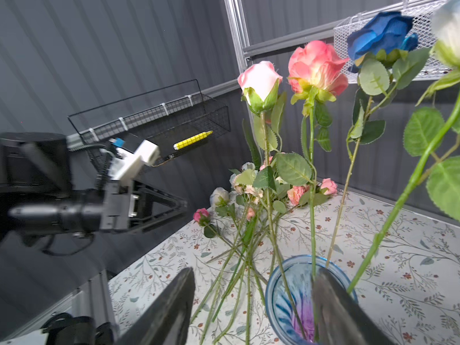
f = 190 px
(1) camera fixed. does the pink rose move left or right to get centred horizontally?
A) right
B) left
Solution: B) left
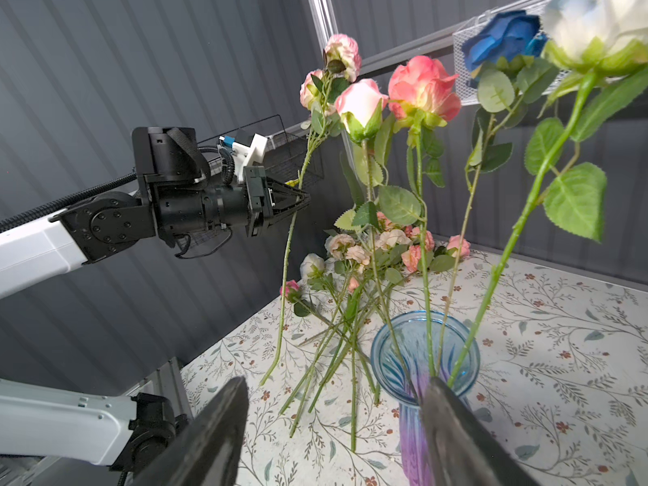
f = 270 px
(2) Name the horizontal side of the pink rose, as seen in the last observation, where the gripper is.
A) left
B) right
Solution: A) left
